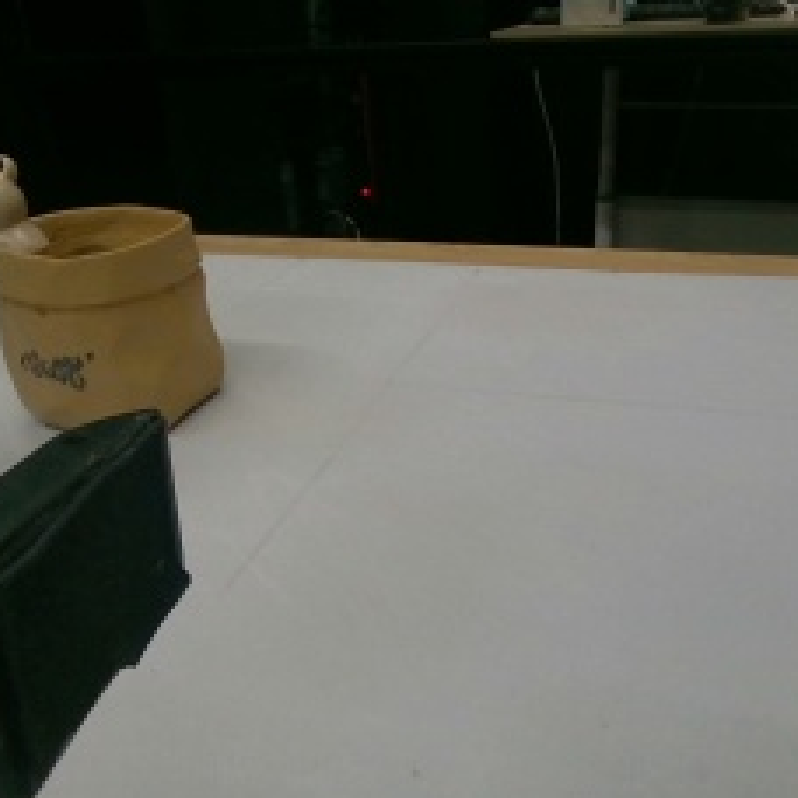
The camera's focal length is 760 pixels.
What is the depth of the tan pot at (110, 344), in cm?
28.6
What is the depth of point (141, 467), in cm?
8.5
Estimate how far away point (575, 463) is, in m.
0.28
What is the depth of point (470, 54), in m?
1.08
